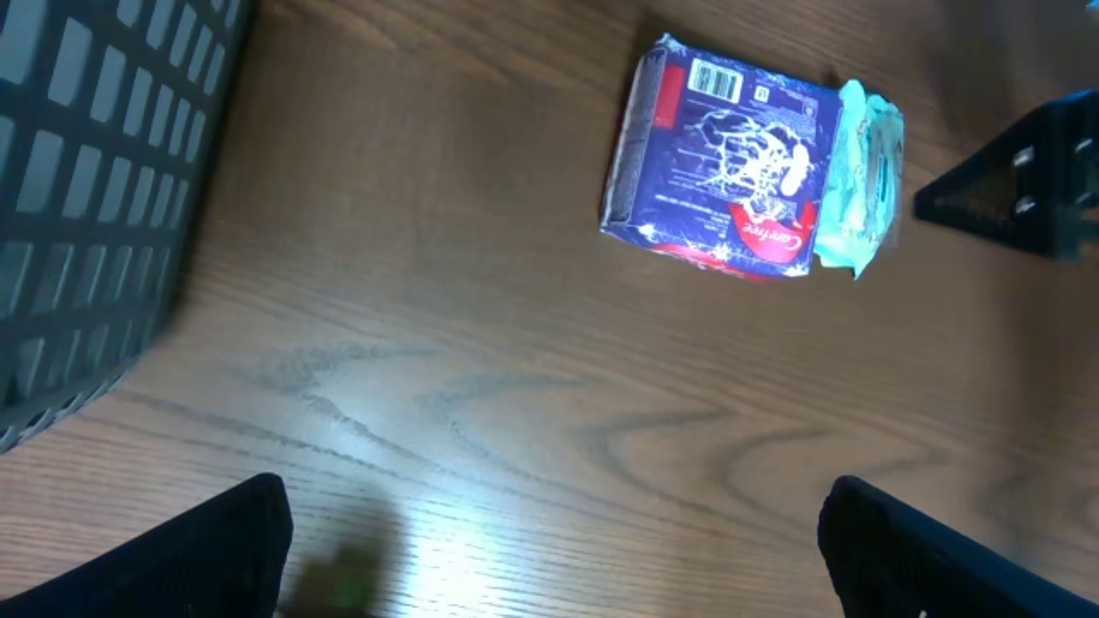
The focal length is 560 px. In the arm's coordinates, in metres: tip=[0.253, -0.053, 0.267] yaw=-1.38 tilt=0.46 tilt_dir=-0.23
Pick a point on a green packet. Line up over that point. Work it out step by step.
Green packet: at (861, 203)
Where the gripper would land: (466, 344)
Offset right in the picture ≈ 0.253 m
Offset up in the picture ≈ 0.097 m
Picture right, in the arm's axes = (cos(yaw), sin(yaw)) = (cos(-1.38), sin(-1.38)) = (0.190, -0.982)
Picture up, in the arm's axes = (-sin(yaw), cos(yaw)) = (0.982, 0.190)
Move = offset right × picture right + offset up × picture up = 0.253 × (0.190, -0.982) + 0.097 × (0.982, 0.190) = (0.143, -0.230) m
Target = tip + move = (0.253, -0.053) + (0.143, -0.230) = (0.396, -0.283) m
Distance to move = √(0.143² + (-0.230)²) = 0.271 m
Lined up already (within 0.02 m)? 0.271 ≥ 0.02, so no
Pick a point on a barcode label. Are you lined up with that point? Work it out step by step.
Barcode label: at (715, 79)
Where the gripper would land: (466, 344)
Offset right in the picture ≈ 0.140 m
Offset up in the picture ≈ 0.162 m
Picture right, in the arm's axes = (cos(yaw), sin(yaw)) = (cos(-1.38), sin(-1.38)) = (0.190, -0.982)
Picture up, in the arm's axes = (-sin(yaw), cos(yaw)) = (0.982, 0.190)
Move = offset right × picture right + offset up × picture up = 0.140 × (0.190, -0.982) + 0.162 × (0.982, 0.190) = (0.186, -0.107) m
Target = tip + move = (0.253, -0.053) + (0.186, -0.107) = (0.439, -0.160) m
Distance to move = √(0.186² + (-0.107)²) = 0.215 m
Lined up (within 0.02 m)? 0.215 ≥ 0.02, so no
